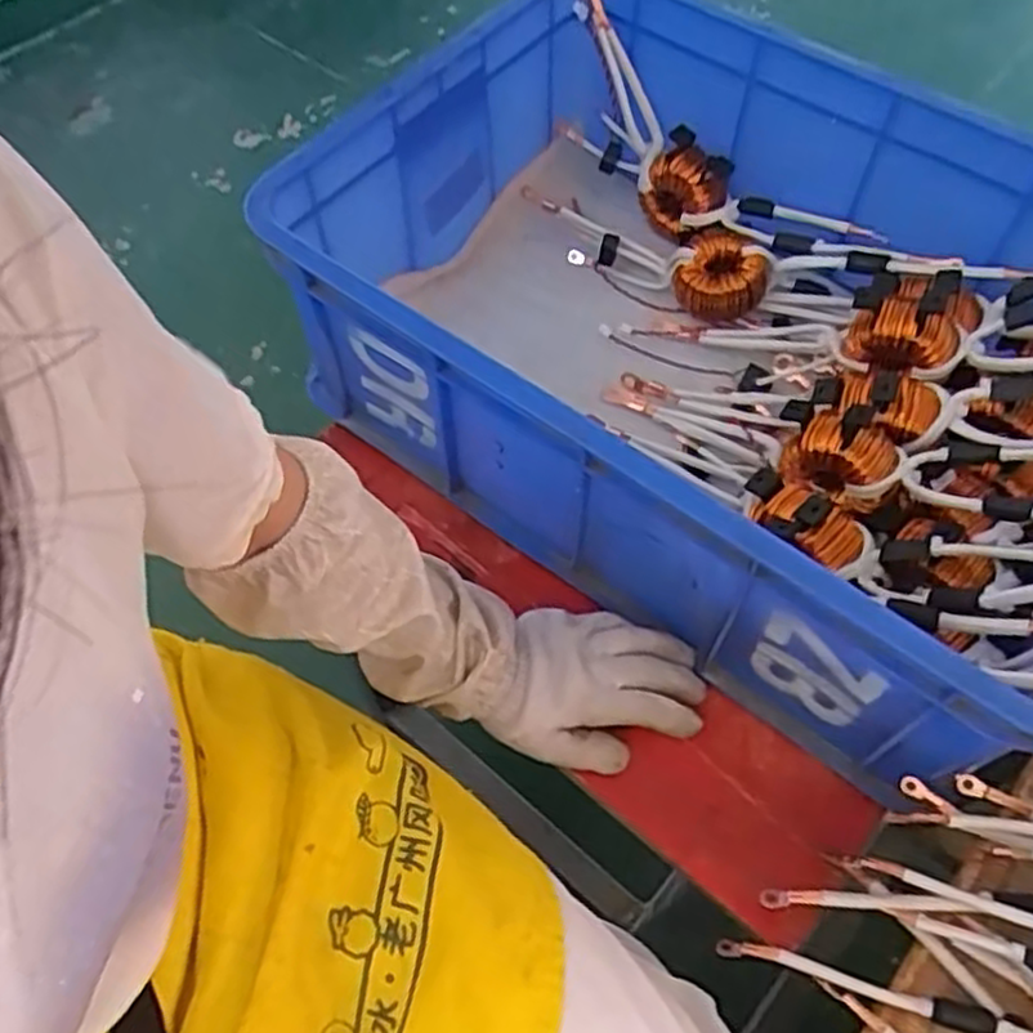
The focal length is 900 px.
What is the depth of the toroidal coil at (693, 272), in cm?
81.9
